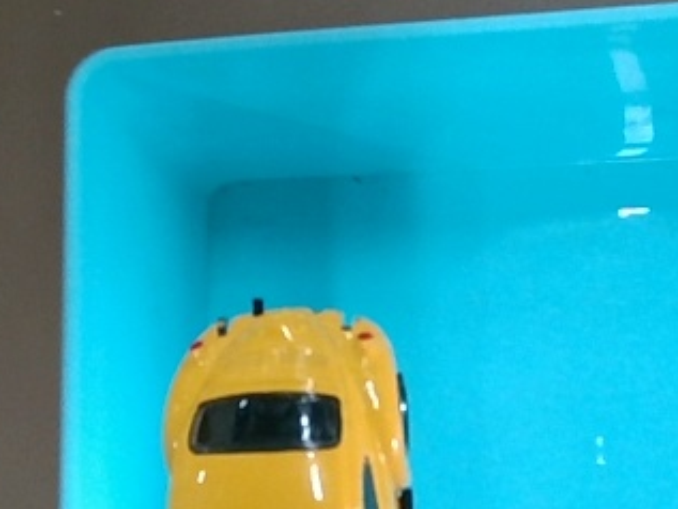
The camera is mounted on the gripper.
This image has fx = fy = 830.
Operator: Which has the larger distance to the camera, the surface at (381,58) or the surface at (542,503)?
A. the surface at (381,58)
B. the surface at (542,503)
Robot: B
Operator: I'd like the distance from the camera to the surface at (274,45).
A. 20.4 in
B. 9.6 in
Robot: B
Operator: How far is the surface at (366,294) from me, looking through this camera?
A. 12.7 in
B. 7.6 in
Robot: A
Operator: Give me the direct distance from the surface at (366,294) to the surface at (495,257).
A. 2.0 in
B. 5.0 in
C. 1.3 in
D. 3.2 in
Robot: A
